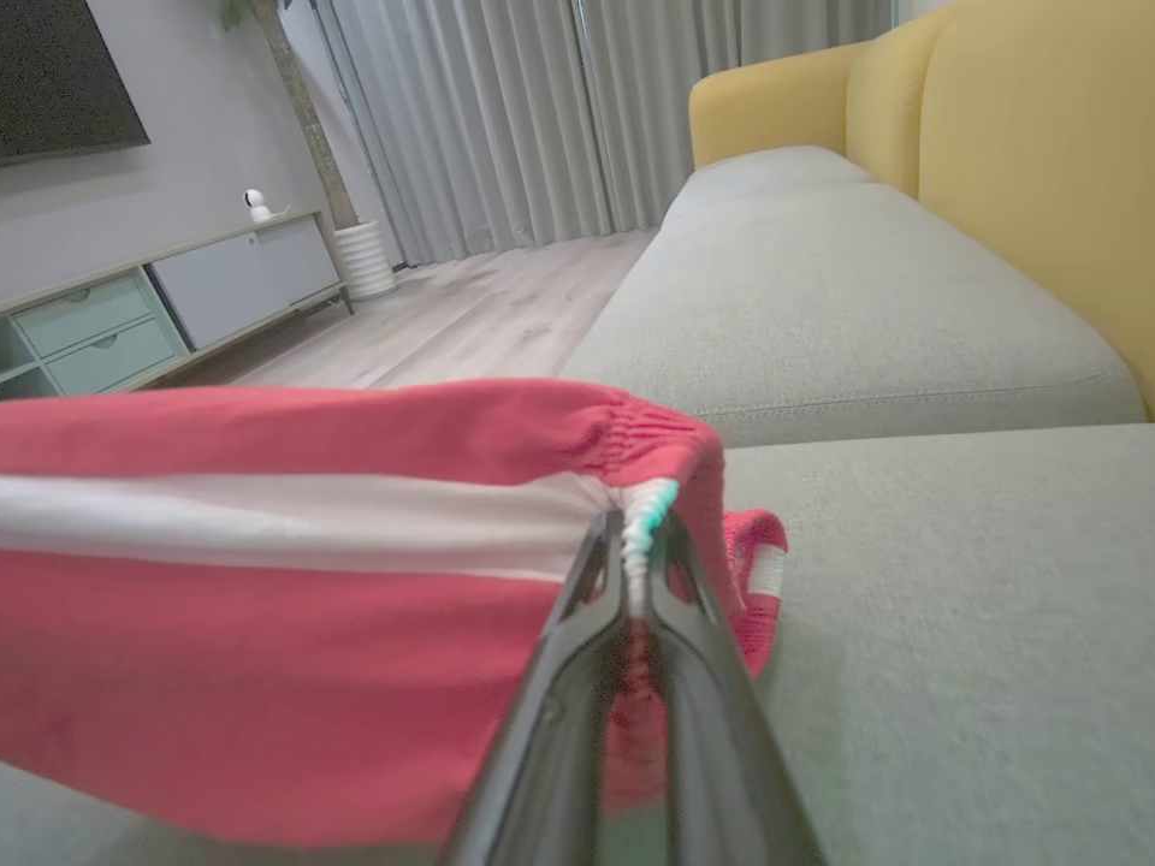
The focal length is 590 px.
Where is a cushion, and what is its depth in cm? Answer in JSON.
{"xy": [813, 320], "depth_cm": 58.7}
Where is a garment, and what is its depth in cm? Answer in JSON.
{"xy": [209, 585], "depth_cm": 13.4}
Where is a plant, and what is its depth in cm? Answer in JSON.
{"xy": [284, 55], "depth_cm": 277.2}
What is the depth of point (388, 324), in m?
2.641
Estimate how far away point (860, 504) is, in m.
0.305
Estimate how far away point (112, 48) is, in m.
2.155
